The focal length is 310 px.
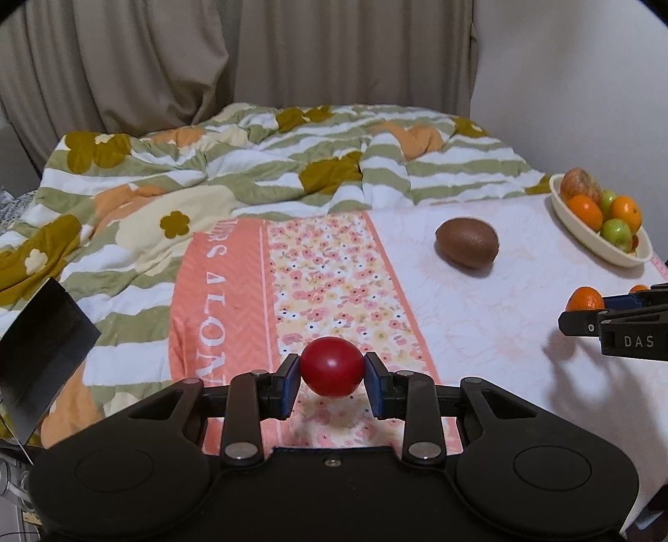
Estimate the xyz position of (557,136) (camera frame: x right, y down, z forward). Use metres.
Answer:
(0.799, -0.552, 0.798)

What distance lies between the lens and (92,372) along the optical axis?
1.316 ft

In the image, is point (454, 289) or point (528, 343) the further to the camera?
point (454, 289)

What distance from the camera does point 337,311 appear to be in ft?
0.81

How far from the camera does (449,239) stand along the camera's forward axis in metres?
0.27

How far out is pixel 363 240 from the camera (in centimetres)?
30.3

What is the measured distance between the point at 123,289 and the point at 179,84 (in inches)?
35.28

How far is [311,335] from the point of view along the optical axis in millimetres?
233

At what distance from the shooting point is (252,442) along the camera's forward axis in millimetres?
65

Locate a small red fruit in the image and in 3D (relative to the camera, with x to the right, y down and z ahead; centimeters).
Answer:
[332,367], at (0.0, 3.5, 13.7)

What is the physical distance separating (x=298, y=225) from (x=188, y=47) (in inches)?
42.11

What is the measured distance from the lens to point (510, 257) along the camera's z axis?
29.3 cm

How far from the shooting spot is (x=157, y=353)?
1.413ft

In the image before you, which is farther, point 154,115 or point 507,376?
point 154,115

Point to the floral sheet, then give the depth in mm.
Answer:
(326, 267), 280 mm

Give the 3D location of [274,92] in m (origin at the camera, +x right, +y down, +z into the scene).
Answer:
(-0.261, -0.867, 1.149)

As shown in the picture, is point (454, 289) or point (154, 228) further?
point (154, 228)

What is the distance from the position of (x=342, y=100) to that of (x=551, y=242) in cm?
124.8

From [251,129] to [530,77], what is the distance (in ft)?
3.48
